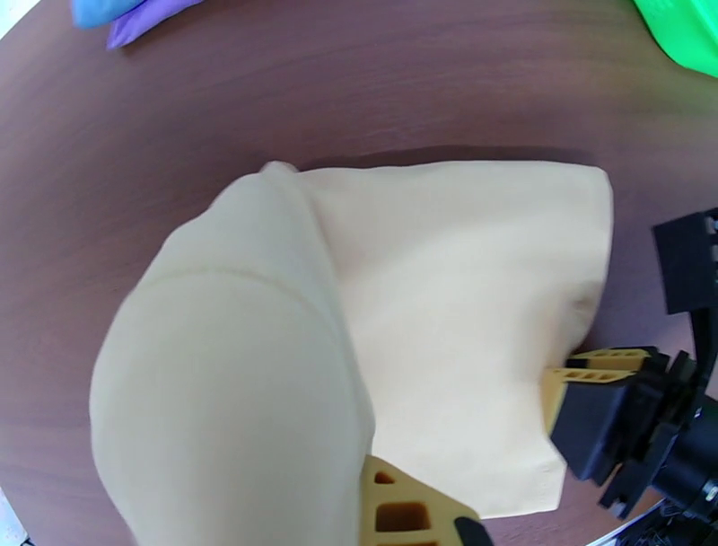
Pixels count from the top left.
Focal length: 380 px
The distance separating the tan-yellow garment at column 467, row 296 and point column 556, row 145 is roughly 0.115 m.
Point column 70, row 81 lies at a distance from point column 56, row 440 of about 0.325 m.
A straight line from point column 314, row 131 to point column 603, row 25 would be 0.252 m long.
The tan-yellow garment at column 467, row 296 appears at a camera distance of 0.202 m.
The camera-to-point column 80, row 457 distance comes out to 0.247 m.
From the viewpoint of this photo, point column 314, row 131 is 0.207 m away.
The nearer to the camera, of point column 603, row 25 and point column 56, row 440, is point column 603, row 25.
